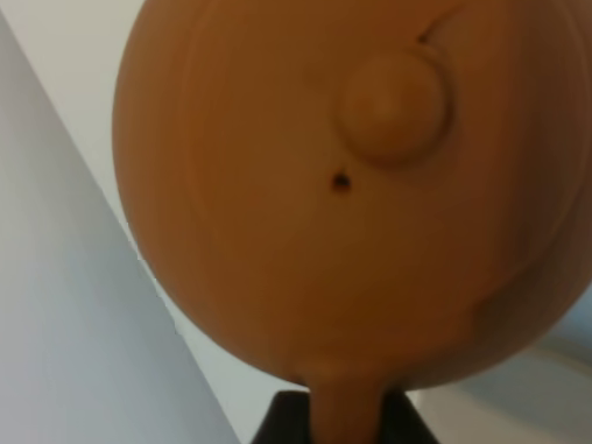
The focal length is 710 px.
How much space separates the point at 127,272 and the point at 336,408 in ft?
1.11

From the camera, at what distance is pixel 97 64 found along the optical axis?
380mm

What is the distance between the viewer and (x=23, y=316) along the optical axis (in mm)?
380

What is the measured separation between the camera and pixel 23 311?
38.0 cm

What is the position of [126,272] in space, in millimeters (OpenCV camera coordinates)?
(-98, 29, 415)

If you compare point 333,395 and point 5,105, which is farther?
point 5,105

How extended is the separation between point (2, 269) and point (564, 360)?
284 mm

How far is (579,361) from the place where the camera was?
216mm

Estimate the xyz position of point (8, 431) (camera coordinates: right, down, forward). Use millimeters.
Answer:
(-149, 109, 375)

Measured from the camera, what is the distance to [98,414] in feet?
1.32

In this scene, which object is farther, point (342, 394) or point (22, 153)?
point (22, 153)

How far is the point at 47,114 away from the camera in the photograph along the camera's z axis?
15.94 inches

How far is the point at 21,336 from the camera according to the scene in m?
0.38

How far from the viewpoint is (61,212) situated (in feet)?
1.30

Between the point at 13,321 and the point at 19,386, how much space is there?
0.114 feet

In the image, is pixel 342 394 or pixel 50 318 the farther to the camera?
pixel 50 318

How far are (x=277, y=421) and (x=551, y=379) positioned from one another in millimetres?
161
